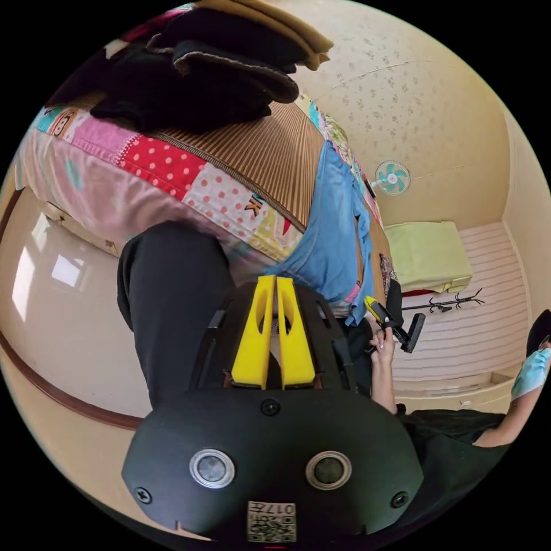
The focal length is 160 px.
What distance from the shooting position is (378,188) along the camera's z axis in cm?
129.1

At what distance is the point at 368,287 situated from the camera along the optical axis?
22.03 inches

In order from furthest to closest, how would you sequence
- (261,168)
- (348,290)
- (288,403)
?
(348,290) → (261,168) → (288,403)

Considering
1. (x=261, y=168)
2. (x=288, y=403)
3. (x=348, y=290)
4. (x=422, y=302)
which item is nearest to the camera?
(x=288, y=403)

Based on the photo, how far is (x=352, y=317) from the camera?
0.513 metres

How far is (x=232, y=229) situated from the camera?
20.9 cm

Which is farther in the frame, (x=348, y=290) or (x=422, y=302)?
(x=422, y=302)

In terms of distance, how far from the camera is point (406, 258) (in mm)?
1700

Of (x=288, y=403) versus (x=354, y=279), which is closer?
(x=288, y=403)

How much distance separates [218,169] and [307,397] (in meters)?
0.245

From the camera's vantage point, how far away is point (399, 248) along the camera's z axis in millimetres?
1778

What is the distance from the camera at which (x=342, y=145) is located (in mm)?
946

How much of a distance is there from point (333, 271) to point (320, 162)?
0.426 metres

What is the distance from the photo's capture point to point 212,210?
0.184 metres

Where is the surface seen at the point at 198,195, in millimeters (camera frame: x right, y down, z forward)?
(-98, -103, 167)

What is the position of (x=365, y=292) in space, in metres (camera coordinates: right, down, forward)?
(0.305, 0.041, 0.524)

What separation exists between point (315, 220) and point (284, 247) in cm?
11.4

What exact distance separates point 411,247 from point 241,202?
232.6 cm

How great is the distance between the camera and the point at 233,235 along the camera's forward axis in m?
0.215

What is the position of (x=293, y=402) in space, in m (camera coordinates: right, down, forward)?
(0.005, 0.043, 0.048)

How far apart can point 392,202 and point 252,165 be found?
2117 mm

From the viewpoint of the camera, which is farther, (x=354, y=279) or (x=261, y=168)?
(x=354, y=279)

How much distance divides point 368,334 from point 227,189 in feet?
2.224
